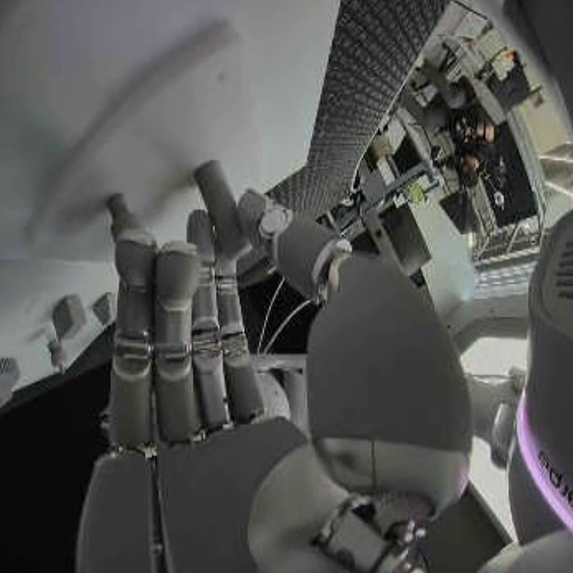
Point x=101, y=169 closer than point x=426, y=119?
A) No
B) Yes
B
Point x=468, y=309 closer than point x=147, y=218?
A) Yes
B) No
B
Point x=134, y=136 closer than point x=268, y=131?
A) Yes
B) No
A
